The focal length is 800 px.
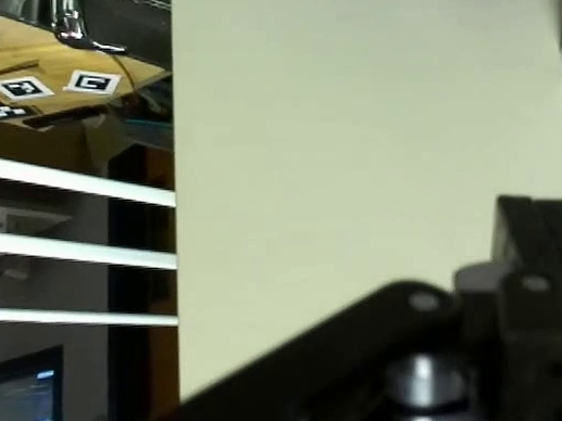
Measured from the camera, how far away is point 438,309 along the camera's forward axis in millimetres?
117

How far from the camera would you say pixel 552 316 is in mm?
114

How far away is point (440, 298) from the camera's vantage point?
4.69 inches

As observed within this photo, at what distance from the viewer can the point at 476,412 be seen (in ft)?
0.411

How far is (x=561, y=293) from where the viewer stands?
0.397ft

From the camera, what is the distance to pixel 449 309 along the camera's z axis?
0.389 feet
